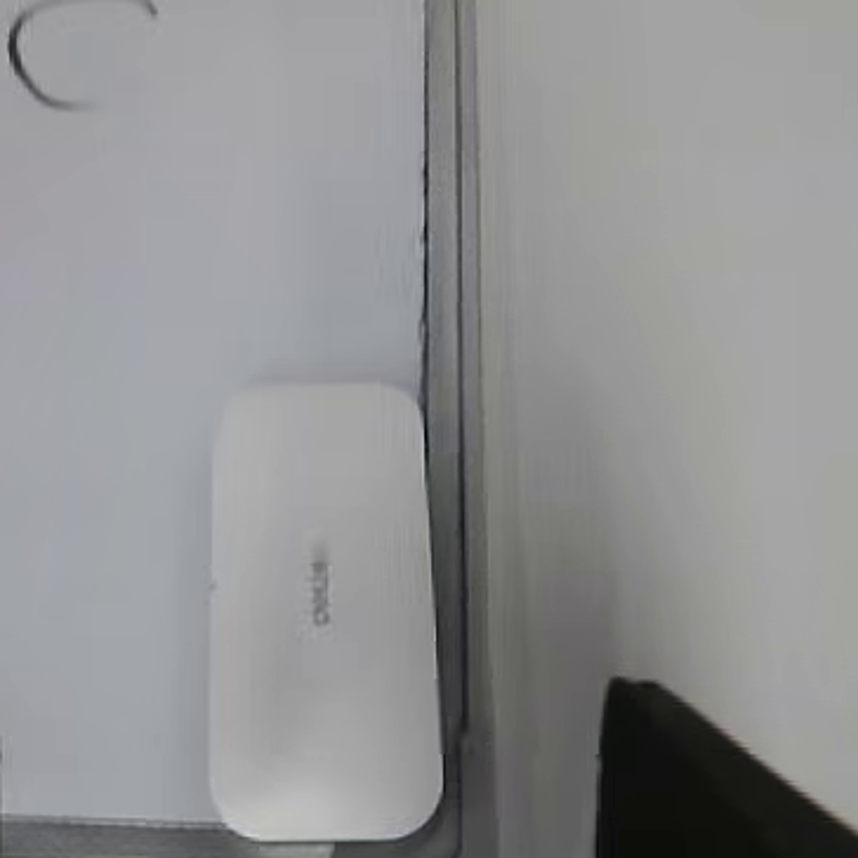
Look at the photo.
How far away does the point at pixel (324, 609) sit from the point where this was shot? Answer: roughly 329 millimeters
Which side of the fingers is the point at pixel (324, 609) on, and how far over? Answer: right 13 millimeters
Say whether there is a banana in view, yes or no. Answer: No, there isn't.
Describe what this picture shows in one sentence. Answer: A white, rounded rectangular object with a small grey marking sits against the corner of a grey-framed white board with a dark curved line on it, while a black shape pokes in at the lower right.
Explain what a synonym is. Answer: A synonym is a word that means the same or nearly the same as another word.
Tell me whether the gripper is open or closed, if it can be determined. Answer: It can't be determined from this view.
